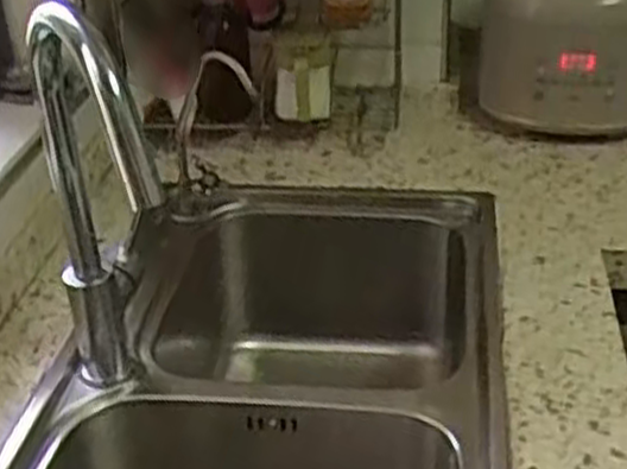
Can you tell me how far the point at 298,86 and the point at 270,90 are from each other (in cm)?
4.3

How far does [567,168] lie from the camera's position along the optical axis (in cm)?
114.0

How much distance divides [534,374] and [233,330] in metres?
0.439

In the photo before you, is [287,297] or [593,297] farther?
[287,297]

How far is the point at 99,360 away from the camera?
2.751 feet

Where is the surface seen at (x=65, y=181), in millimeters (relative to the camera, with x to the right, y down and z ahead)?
(-195, -42, 756)

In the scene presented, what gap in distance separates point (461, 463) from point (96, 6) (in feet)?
2.261

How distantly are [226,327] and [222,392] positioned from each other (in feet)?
1.040

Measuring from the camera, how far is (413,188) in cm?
109.9

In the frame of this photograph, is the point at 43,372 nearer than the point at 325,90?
Yes

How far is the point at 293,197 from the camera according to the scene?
1.103m

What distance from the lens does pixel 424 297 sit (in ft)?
3.560

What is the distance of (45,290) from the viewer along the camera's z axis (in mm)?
959

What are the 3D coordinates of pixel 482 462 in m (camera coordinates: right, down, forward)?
(0.130, 0.175, 0.730)

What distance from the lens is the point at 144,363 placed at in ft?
2.871

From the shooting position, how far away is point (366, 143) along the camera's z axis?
118.6 centimetres

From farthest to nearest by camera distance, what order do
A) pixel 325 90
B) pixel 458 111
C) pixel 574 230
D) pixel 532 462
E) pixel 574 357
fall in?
1. pixel 458 111
2. pixel 325 90
3. pixel 574 230
4. pixel 574 357
5. pixel 532 462

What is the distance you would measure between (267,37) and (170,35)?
0.117 m

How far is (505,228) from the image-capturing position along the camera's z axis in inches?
40.33

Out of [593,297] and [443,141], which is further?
[443,141]

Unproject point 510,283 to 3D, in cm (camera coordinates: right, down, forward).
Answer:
(19.7, 4.9, 94.5)

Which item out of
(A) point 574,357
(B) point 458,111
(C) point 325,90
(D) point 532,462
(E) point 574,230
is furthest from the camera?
(B) point 458,111

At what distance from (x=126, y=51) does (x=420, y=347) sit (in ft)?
1.624
